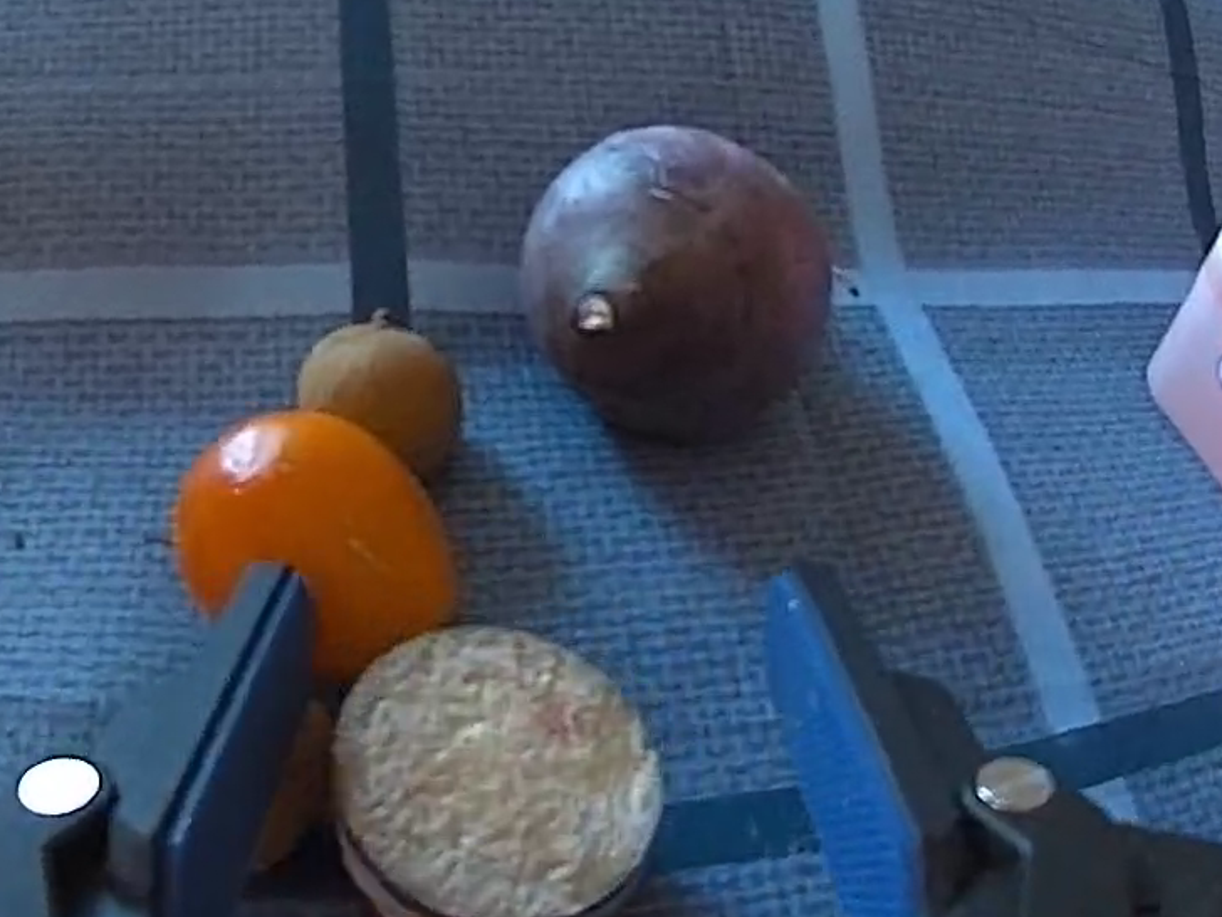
Input: If columns are counted from the image's left edge, is the purple round fruit seen at (673, 266)'s column number minus the small brown fruit seen at (376, 372)'s negative or positive? Format: JSON
Output: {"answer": "positive"}
Input: When the purple round fruit seen at (673, 266) is pulled away from the small brown fruit seen at (376, 372), which side of the purple round fruit seen at (673, 266) goes last, left or right? Format: JSON
Output: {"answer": "left"}
